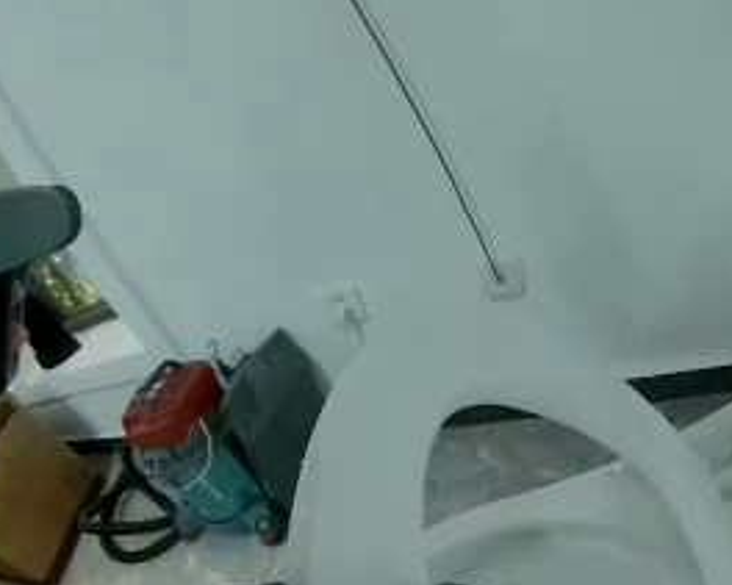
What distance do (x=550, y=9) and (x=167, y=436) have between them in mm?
1028

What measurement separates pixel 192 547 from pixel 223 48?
1190 millimetres

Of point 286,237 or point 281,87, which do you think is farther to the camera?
point 286,237

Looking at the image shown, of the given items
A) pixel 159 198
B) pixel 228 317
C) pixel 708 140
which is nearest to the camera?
pixel 708 140

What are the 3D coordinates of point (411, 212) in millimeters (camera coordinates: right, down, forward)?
(85, -151, 787)

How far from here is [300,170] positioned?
30.76 inches

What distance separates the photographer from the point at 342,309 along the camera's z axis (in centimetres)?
92.1

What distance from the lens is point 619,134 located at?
63.7 centimetres

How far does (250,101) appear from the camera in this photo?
28.71 inches

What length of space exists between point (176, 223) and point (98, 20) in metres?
0.438

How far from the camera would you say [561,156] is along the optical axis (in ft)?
2.233

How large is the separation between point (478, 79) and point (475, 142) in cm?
10.4

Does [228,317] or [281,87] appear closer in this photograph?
[281,87]

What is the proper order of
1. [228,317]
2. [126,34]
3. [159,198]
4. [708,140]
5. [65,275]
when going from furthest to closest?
[65,275], [228,317], [159,198], [126,34], [708,140]

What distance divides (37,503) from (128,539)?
13.75 inches

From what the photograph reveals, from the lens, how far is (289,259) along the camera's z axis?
0.884m

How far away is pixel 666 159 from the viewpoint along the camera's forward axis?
63.6 centimetres

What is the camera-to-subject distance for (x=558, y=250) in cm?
76.6

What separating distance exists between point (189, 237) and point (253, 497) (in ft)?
2.060

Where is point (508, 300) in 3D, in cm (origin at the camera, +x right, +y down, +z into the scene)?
(29.3, 1.2, 83.9)

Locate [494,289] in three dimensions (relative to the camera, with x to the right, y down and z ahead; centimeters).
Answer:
(26.0, -1.0, 83.2)

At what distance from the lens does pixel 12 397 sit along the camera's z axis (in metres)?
1.118

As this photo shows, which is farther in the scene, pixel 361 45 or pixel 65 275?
pixel 65 275
